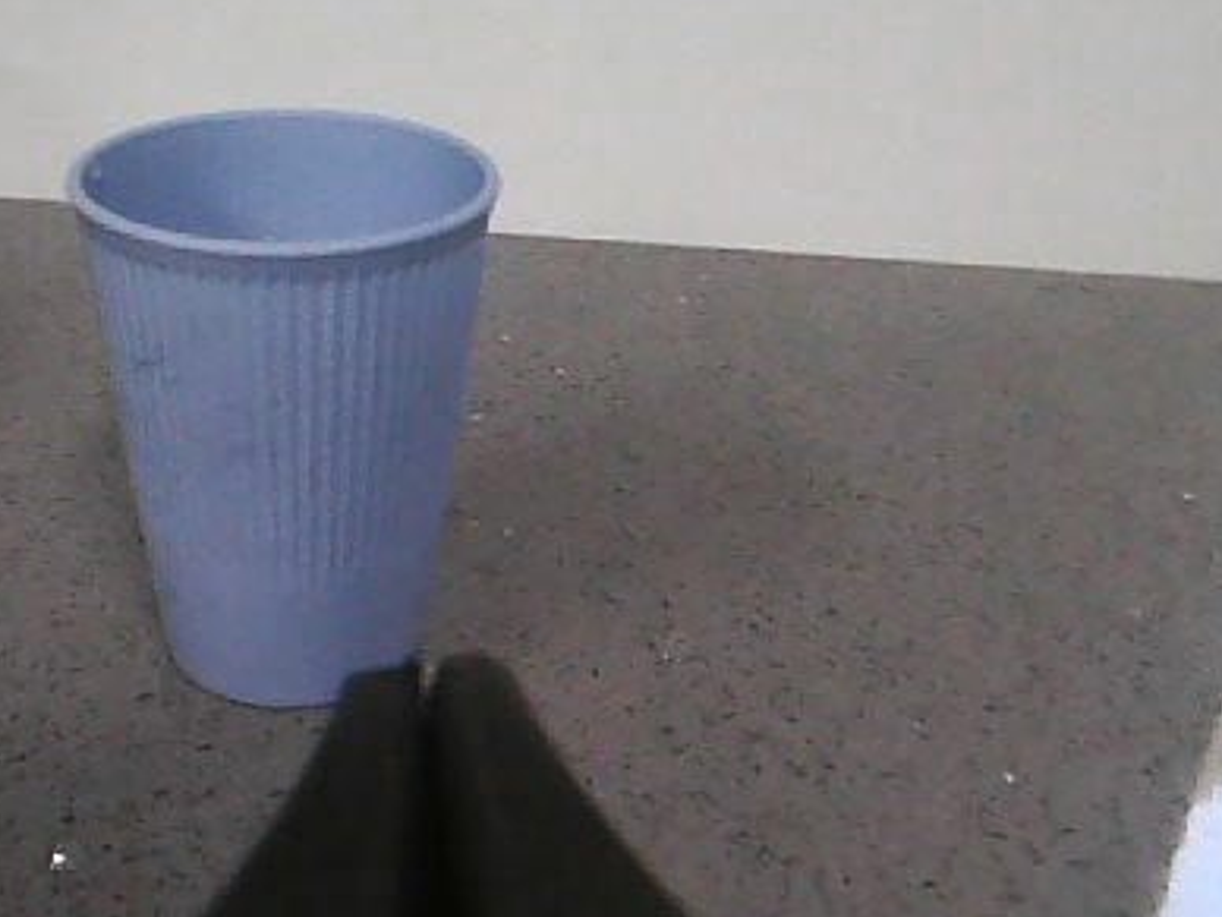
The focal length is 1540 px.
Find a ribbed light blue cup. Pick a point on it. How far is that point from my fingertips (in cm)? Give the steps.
Where the fingertips would meet: at (449, 777), depth ≈ 11.7 cm
Ribbed light blue cup: at (285, 256), depth ≈ 25.5 cm
Forward = object depth - fingertip depth = 25.5 - 11.7 = 13.8 cm
Right of the fingertips ≈ -2.6 cm
Down from the fingertips ≈ -4.9 cm
Total distance = √(forward² + right² + down²) = √(13.8² + (-2.6)² + (-4.9)²) = 14.9 cm
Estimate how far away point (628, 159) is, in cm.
54.9
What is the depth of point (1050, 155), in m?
0.527
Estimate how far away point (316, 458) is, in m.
0.279
